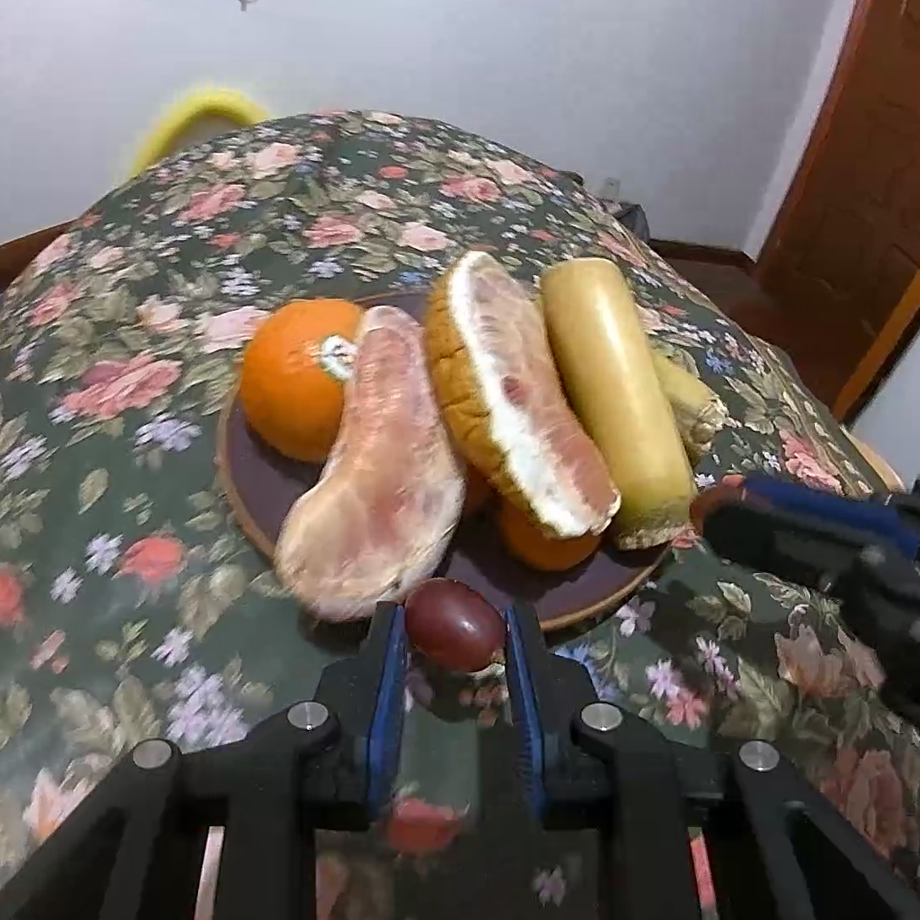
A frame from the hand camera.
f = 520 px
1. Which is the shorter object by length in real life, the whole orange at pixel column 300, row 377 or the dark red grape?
The dark red grape
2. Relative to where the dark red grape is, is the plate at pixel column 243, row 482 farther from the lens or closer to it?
Farther
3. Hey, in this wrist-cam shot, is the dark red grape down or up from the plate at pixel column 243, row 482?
Down
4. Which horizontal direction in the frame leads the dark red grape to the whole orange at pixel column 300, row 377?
Left
